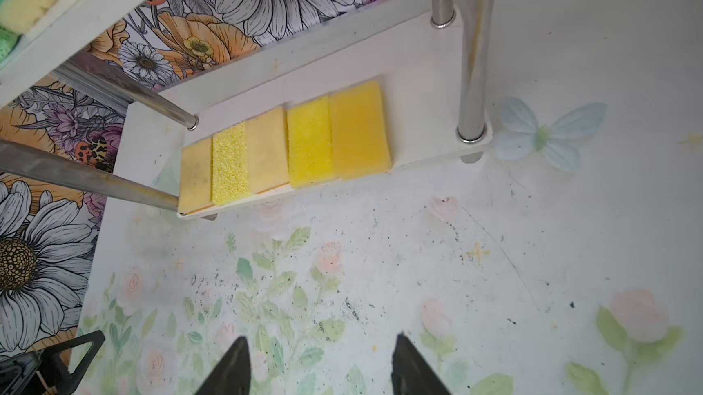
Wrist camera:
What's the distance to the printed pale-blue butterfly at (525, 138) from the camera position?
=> approximately 34.8 centimeters
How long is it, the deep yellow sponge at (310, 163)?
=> approximately 11.4 centimeters
